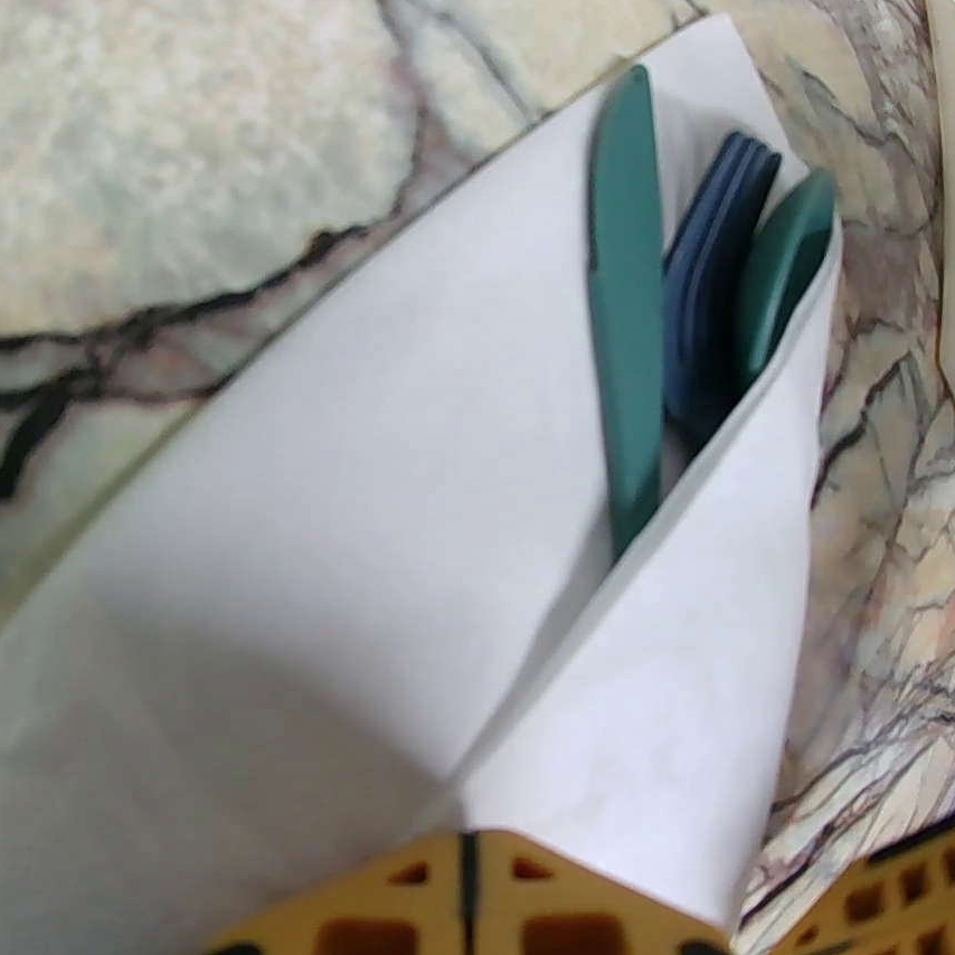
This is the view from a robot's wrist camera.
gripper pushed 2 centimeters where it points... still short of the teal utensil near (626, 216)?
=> Yes
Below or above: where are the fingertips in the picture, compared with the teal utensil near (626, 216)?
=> In the picture, the fingertips are below the teal utensil near (626, 216).
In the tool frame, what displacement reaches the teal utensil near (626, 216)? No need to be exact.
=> The gripper should go 3 centimeters right, 7 centimeters up and 4 centimeters forward.
